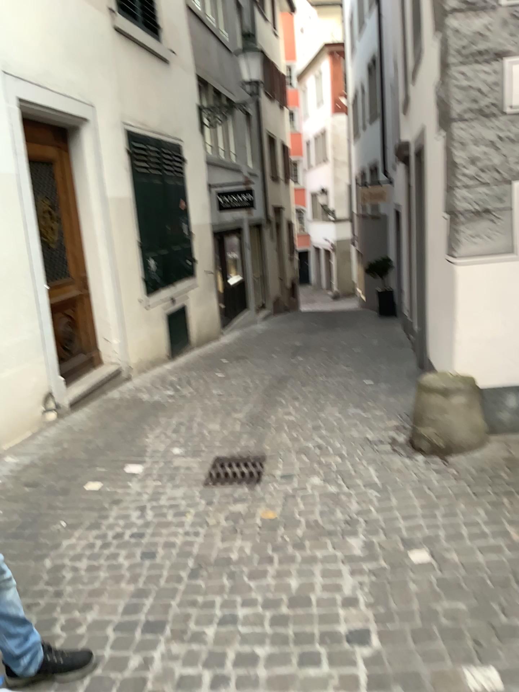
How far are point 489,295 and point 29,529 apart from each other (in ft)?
10.1

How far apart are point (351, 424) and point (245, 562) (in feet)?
6.54

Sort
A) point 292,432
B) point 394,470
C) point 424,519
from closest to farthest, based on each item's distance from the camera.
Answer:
point 424,519, point 394,470, point 292,432

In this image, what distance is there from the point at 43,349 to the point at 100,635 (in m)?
3.12

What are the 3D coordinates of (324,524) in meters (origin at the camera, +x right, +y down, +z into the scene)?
(0.33, 0.94, 2.98)

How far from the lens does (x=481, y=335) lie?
145 inches

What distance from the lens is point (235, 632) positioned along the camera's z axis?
2.21 metres

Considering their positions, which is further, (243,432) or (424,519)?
(243,432)

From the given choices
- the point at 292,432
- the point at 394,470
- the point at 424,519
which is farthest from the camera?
the point at 292,432

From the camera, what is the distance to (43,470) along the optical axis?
4.03 metres

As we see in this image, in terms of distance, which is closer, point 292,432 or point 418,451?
point 418,451

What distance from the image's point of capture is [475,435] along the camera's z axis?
3.66 meters

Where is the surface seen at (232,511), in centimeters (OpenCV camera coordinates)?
(-16, 95, 326)

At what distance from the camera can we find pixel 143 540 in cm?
300

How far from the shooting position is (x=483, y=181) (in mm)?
3512

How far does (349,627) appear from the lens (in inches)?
85.7

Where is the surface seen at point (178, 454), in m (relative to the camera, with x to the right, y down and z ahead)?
(-0.60, 0.81, 4.23)

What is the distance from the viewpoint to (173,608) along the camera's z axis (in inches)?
94.7

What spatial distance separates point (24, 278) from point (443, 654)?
4089 mm

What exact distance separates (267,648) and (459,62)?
10.7ft

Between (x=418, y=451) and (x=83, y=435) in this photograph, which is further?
(x=83, y=435)

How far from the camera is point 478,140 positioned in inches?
136

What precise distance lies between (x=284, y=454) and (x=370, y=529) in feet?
4.16
